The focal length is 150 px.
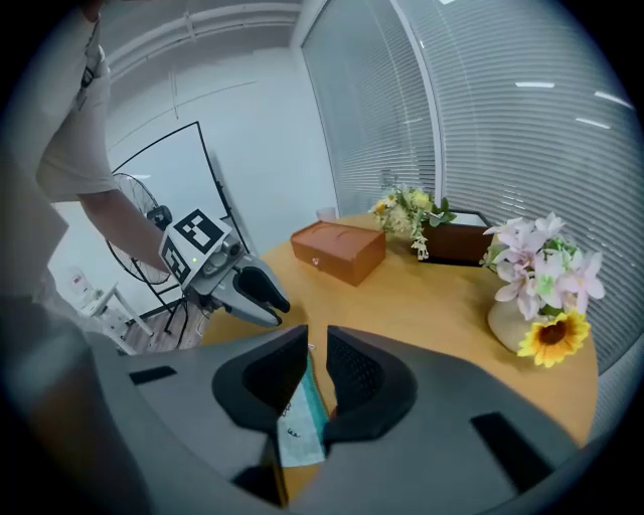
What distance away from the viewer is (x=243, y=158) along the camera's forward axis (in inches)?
49.68

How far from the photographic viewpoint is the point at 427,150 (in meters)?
0.551

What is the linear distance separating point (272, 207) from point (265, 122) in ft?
2.926

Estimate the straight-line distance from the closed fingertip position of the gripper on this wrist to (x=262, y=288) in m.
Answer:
0.161

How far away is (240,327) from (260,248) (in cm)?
152.9

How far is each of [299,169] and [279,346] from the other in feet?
5.609

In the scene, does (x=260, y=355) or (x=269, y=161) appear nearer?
(x=260, y=355)

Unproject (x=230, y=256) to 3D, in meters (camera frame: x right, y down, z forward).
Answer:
(-0.131, 0.003, 0.203)

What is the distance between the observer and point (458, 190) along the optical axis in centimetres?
50.2

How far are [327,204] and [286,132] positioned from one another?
2.964 ft

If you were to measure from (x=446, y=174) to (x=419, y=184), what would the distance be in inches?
6.63

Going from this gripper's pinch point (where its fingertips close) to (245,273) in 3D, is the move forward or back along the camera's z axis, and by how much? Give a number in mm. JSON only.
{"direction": "forward", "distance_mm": 116}

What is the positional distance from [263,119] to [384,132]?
47.75 inches

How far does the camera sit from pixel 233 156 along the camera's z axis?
48.24 inches

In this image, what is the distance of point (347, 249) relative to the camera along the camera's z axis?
0.342 m

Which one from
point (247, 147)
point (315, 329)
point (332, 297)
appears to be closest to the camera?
point (315, 329)

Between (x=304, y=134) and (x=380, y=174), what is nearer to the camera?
(x=380, y=174)

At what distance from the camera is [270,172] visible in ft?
4.610

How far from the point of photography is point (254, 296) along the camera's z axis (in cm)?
25.1

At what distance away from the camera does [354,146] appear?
99.9 centimetres

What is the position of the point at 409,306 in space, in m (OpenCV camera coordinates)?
(0.166, 0.098, 0.258)

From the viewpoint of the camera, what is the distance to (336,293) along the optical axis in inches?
13.11

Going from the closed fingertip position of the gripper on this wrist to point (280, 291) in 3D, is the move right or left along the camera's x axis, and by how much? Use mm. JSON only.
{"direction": "left", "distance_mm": 57}

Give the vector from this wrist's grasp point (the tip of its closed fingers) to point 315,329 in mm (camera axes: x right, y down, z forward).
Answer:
(-4, 85, 159)

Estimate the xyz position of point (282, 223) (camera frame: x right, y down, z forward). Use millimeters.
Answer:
(-439, -348, 1675)

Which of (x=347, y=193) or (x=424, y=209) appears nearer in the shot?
(x=424, y=209)

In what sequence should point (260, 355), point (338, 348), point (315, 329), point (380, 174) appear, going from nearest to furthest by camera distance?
point (260, 355), point (338, 348), point (315, 329), point (380, 174)
